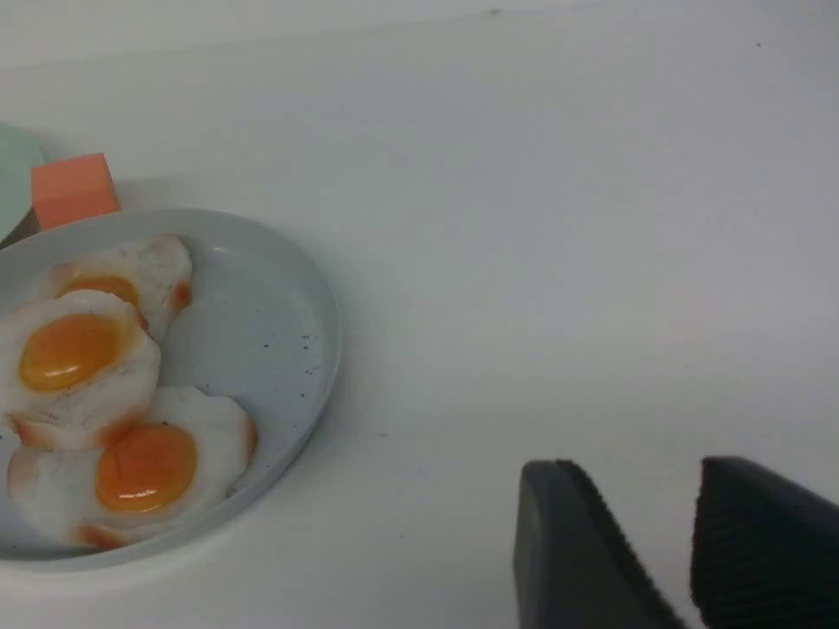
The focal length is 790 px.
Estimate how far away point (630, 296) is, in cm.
33.6
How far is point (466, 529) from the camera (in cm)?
26.4
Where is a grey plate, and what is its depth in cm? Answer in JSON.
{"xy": [256, 335], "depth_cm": 33.6}
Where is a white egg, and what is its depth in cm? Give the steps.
Position in the image: (85, 509)
Edges: (25, 519), (251, 421)
Span in pixels = sqrt((251 - 25)^2 + (519 - 421)^2) = 246 px
Actual span ≈ 8.5 cm
Distance = focal length * actual span / span in pixels = 790 * 8.5 / 246 = 27.3 cm
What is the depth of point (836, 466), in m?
0.268
